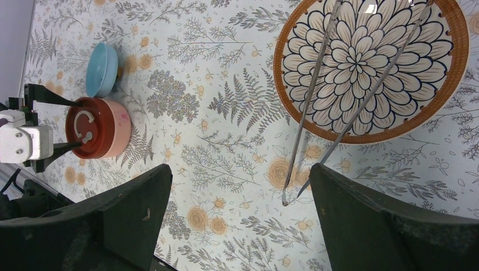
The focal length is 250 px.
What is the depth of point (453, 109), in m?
0.28
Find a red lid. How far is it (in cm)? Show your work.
Position in the image: (94, 116)
Opposite edges: (90, 97), (90, 158)
Span in the image = 158 - 97 = 61 px
Physical span ≈ 11.1 cm
Depth = focal length × physical span / span in the image = 250 × 11.1 / 61 = 45.5 cm
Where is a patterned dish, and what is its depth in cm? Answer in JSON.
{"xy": [373, 28], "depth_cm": 30.2}
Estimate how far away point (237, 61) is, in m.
0.39
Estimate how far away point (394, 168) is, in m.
0.30
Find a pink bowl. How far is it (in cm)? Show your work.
Position in the image: (122, 132)
Opposite edges: (116, 102), (117, 154)
Span in the image = √((117 - 116)² + (154 - 102)²) = 52 px
Physical span ≈ 10.2 cm
Depth = focal length × physical span / span in the image = 250 × 10.2 / 52 = 49.0 cm
